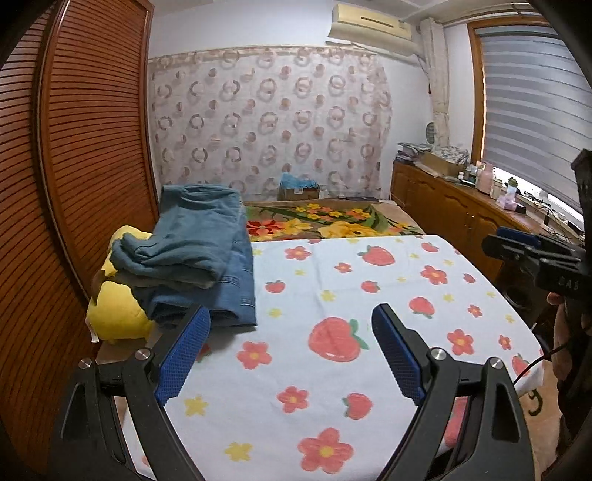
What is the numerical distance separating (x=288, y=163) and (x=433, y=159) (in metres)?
1.328

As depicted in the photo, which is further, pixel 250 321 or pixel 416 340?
pixel 250 321

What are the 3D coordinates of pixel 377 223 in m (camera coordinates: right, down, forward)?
(0.530, -0.159, 1.324)

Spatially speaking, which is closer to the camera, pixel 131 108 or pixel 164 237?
pixel 164 237

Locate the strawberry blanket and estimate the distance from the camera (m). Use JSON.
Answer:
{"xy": [370, 289], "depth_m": 0.389}

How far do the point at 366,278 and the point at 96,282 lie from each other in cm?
63.1

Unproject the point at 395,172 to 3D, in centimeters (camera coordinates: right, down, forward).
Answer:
(107.3, -78.4, 206.6)

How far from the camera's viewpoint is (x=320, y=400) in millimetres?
219

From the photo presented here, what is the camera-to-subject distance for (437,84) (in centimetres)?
138.9

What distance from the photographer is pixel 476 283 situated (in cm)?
38.3

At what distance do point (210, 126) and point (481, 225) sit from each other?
229.0 cm

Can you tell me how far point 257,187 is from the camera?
2.096 meters

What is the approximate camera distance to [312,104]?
1.754 m

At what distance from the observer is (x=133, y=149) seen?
830mm

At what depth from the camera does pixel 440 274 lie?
41.7 centimetres

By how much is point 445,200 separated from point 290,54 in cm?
180.9

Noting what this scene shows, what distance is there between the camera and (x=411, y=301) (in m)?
0.355

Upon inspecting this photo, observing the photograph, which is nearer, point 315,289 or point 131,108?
point 315,289
